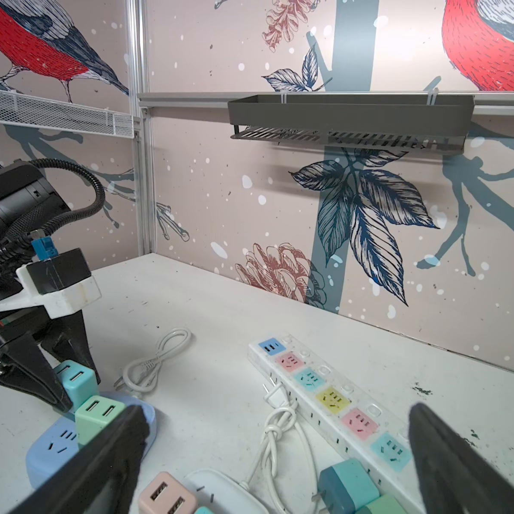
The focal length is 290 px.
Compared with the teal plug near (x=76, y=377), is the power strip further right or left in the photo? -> Right.
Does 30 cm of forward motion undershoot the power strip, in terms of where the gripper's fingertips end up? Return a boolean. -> False
